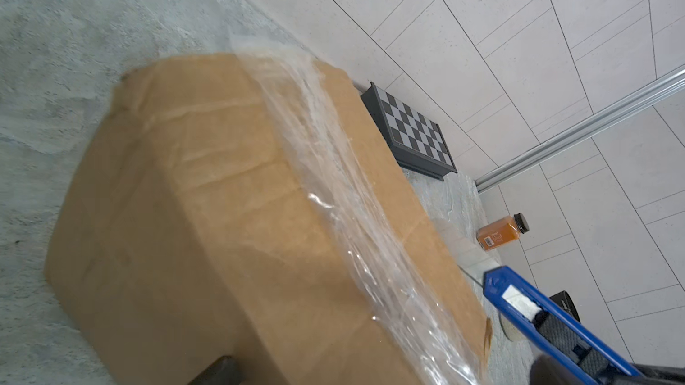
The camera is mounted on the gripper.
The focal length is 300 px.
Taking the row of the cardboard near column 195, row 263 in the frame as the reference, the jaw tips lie below it.
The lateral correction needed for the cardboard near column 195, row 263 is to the left.
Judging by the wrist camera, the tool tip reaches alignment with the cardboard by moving up.
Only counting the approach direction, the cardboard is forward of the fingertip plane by 1.1cm.
